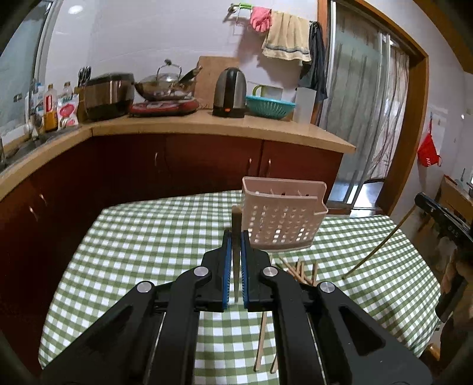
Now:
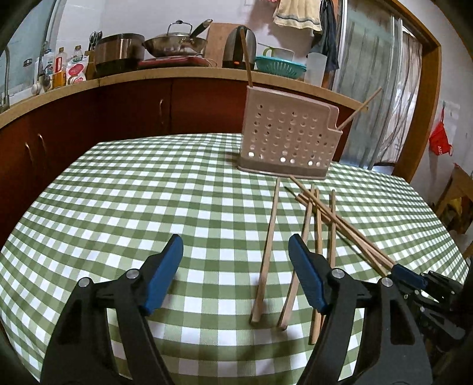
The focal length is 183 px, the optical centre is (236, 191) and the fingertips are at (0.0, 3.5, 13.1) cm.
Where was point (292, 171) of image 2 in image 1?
[283, 246]
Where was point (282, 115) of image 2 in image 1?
[275, 211]
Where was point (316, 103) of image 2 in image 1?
[303, 198]
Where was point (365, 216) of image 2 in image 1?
[343, 279]
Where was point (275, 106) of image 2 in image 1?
[268, 205]
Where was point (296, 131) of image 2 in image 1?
[286, 221]
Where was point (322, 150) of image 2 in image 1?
[308, 228]
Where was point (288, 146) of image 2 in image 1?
[279, 231]
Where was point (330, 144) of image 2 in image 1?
[316, 223]
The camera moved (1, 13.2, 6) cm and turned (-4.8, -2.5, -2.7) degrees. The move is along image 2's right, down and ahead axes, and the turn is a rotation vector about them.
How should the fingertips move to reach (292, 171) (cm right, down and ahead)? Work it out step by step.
In image 1: (283, 246)
Lens distortion: too large to triangulate
Estimated depth ≈ 32.3 cm
Right of the camera ≈ 10.3 cm
Down from the camera ≈ -3.7 cm
From the fingertips = (right, down, depth) − fingertips = (10.3, -3.7, 32.3) − (0.0, 3.5, 13.1) = (10.3, -7.2, 19.2) cm
Between the fingers? no
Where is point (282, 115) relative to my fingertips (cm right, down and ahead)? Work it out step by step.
In image 1: (275, 211)
Lens distortion: too large to triangulate
Estimated depth ≈ 26.3 cm
Right of the camera ≈ 7.3 cm
Down from the camera ≈ -11.9 cm
From the fingertips = (right, down, depth) − fingertips = (7.3, -11.9, 26.3) − (0.0, 3.5, 13.1) = (7.3, -15.4, 13.2) cm
Between the fingers? no
